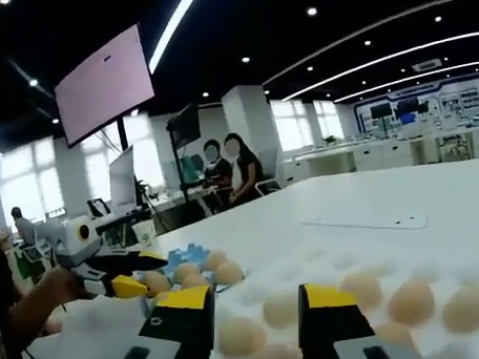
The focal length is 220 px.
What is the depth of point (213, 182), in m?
2.63
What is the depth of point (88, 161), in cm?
369.8
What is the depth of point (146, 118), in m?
4.37
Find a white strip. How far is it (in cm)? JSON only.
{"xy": [166, 36], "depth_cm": 194.0}
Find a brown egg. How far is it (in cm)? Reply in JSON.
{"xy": [227, 274], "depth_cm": 27.3}
